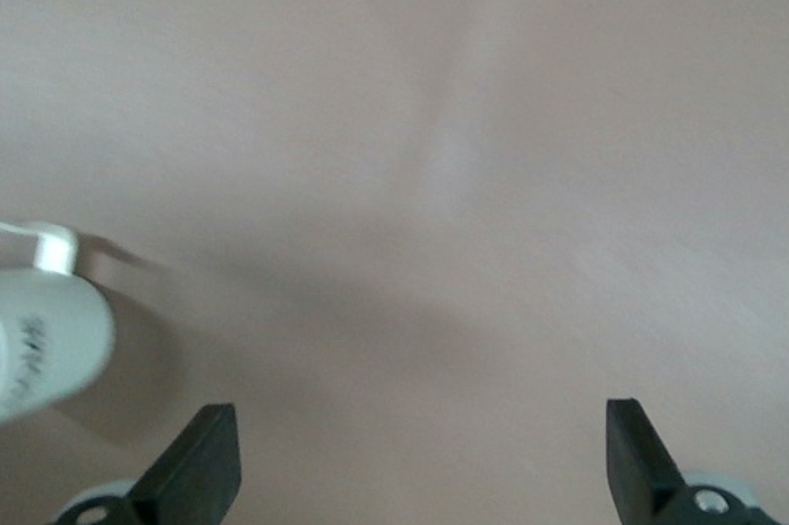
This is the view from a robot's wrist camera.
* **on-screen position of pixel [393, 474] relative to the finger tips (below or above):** below
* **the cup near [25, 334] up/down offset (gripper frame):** down 30 millimetres
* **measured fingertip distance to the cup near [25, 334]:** 247 millimetres
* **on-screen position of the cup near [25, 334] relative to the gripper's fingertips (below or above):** above
